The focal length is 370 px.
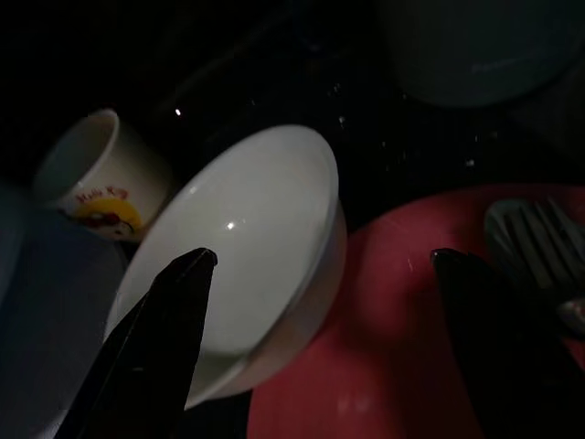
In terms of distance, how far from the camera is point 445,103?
22.5cm

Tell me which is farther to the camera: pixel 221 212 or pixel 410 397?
pixel 221 212

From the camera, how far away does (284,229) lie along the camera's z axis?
218 millimetres

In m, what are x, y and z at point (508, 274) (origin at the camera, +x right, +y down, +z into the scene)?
(0.087, 0.024, 0.149)

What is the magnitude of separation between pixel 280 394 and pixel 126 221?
0.154 m

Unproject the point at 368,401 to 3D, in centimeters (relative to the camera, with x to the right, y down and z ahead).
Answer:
(3.3, 8.2, 16.4)

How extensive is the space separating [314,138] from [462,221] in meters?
0.079

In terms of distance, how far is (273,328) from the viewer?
0.134 meters

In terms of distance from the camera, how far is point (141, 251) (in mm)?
206

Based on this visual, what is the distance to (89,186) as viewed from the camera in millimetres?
224

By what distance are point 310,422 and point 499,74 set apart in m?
0.202

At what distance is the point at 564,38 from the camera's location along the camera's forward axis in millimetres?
193

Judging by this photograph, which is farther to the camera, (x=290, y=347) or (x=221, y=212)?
(x=221, y=212)

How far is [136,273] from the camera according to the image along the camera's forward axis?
0.655 feet

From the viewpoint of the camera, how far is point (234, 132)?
1.035 feet

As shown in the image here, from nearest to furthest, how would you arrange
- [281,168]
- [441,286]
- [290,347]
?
1. [441,286]
2. [290,347]
3. [281,168]

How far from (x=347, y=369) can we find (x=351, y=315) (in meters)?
0.024

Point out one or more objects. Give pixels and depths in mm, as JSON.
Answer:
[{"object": "white bowl", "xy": [247, 247], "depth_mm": 226}, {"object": "small white mug", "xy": [96, 177], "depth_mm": 225}]
